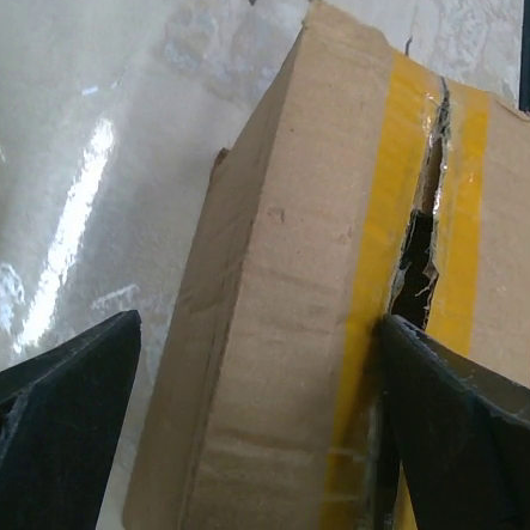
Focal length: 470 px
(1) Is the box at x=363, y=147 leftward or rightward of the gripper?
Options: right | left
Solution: right
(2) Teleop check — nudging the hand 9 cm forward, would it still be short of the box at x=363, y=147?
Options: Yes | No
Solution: No
